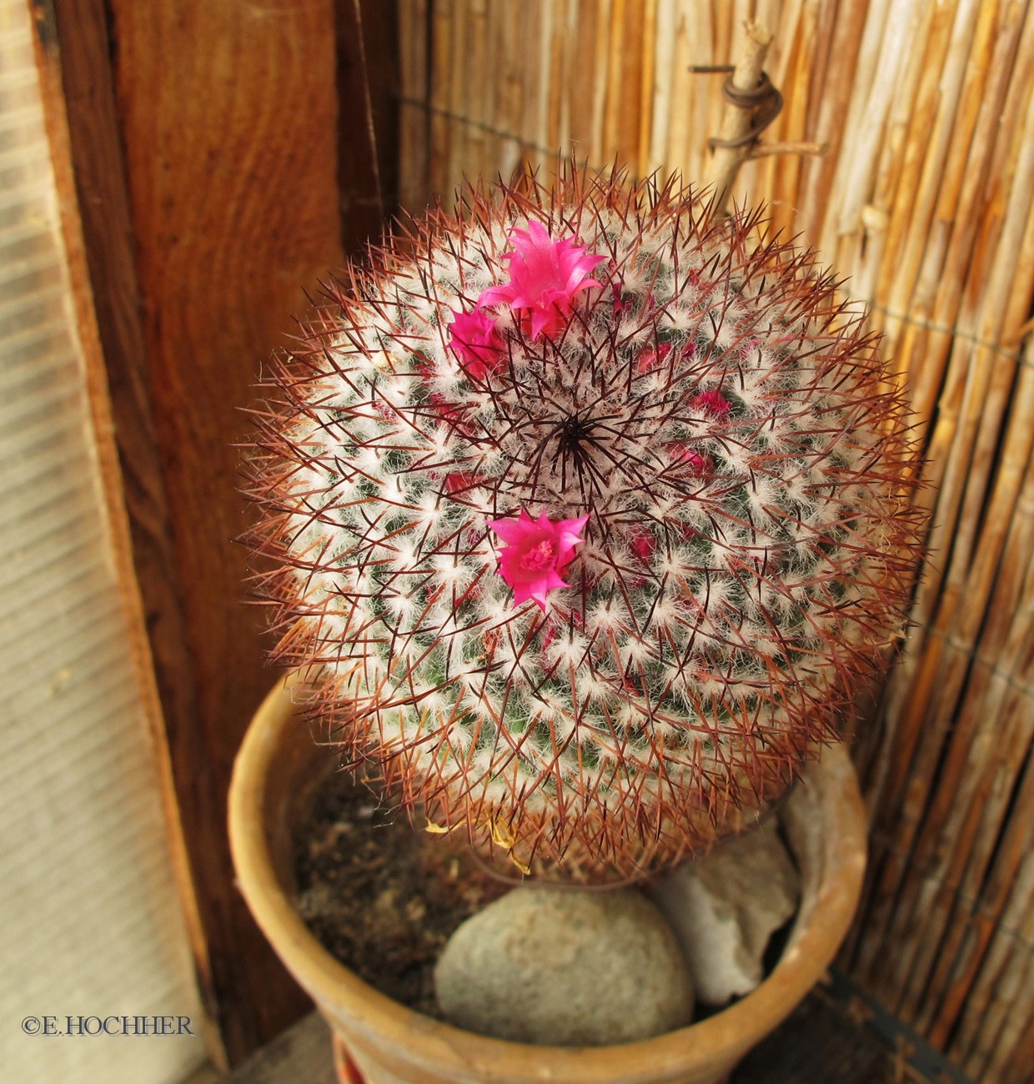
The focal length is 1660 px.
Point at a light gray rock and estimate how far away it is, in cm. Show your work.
Location: (564, 971)
Edge pixels: (437, 968), (686, 972)
Size in the image = √((686 − 437)² + (972 − 968)²) = 249 px
Real size ≈ 4.8 cm
Depth = focal length × real size ÷ size in the image = 1660 × 4.8 ÷ 249 = 32.0 cm
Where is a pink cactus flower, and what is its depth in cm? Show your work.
Location: (543, 278)
Edge pixels: (523, 314), (566, 238)
Size in the image = √((566 − 523)² + (314 − 238)²) = 87 px
Real size ≈ 1.3 cm
Depth = focal length × real size ÷ size in the image = 1660 × 1.3 ÷ 87 = 24.8 cm
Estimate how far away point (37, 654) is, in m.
0.352
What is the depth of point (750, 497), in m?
0.244
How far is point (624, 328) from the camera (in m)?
0.250
